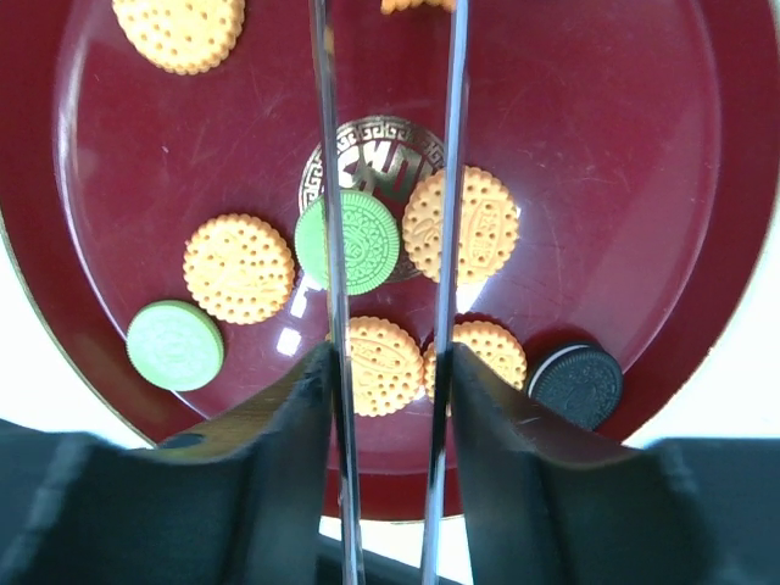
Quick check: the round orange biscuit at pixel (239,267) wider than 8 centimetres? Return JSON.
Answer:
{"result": false}
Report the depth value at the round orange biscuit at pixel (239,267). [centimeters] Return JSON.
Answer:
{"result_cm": 20.2}
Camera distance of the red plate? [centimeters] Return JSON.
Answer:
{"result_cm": 18.9}
